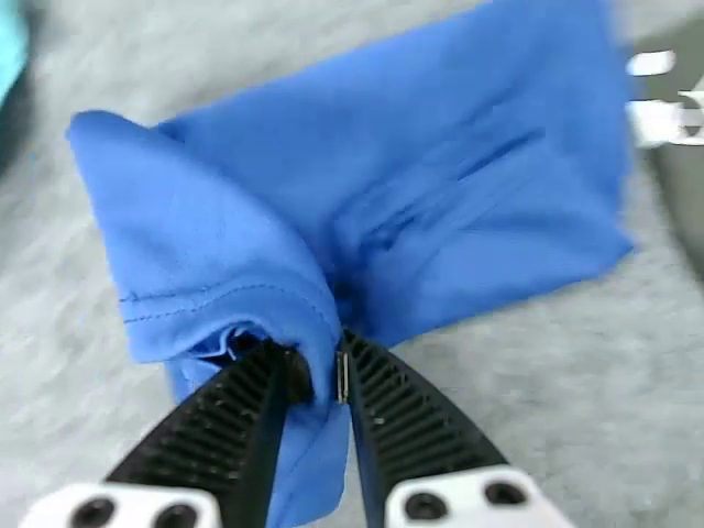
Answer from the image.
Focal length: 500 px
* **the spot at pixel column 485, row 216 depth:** 21 cm
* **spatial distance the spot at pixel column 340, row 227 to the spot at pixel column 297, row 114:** 5 cm
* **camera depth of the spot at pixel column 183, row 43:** 24 cm
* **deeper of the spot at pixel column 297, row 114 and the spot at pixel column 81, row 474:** the spot at pixel column 81, row 474
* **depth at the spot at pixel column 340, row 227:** 21 cm
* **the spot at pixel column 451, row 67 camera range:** 21 cm
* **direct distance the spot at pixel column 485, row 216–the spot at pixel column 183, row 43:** 16 cm
